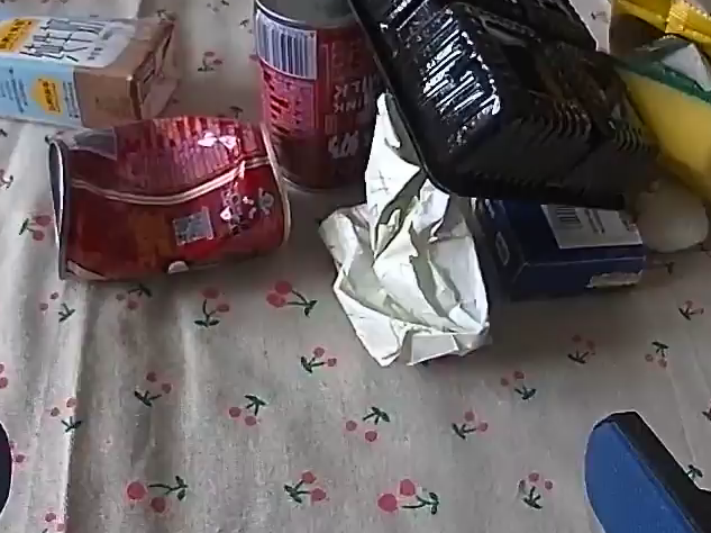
The answer for where the crushed can at 165,200 is vertically in the image relative to the black tray at 481,60 is down.
to get centred horizontally in the frame, the crushed can at 165,200 needs to go right.
The horizontal direction the crushed can at 165,200 must move in the image to reach the black tray at 481,60 is right.
